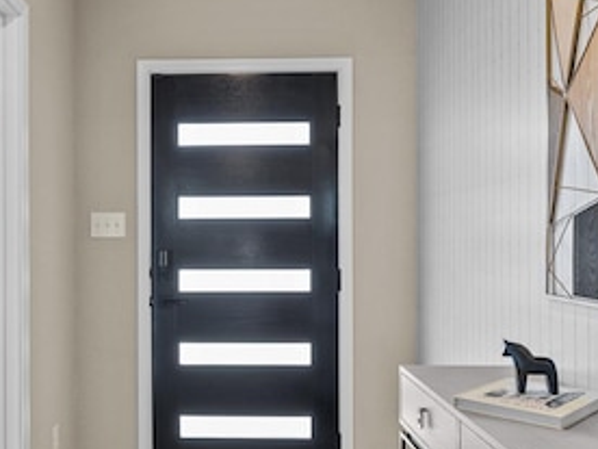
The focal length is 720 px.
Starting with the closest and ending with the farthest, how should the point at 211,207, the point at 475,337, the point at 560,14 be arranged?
the point at 560,14, the point at 475,337, the point at 211,207

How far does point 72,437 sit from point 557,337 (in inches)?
90.1

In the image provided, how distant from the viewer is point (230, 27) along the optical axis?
139 inches

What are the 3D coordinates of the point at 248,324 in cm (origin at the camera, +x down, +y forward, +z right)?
(48, 349, -26)

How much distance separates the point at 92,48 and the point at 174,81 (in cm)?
44

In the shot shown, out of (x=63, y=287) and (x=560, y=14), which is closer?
(x=560, y=14)

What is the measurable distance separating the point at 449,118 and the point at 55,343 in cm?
193

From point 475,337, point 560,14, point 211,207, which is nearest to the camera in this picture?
point 560,14

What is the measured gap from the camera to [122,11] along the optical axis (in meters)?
3.48

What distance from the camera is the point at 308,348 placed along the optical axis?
3538 mm

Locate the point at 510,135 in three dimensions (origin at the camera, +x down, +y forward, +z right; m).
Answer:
(-0.29, 2.49, 0.68)

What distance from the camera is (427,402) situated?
2.02 meters

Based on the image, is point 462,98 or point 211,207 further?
point 211,207

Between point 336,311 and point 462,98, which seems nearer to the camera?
point 462,98

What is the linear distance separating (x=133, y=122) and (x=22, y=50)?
96 cm

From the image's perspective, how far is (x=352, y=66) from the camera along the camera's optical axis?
356 centimetres

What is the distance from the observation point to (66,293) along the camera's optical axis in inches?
127

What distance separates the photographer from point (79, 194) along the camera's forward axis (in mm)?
3432

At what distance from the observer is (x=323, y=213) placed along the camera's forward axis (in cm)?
354

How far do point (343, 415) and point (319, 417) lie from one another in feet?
0.38

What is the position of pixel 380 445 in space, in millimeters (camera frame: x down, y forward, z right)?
(1069, 3555, 378)

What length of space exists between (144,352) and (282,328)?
685 mm

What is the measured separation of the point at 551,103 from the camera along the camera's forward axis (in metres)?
2.19
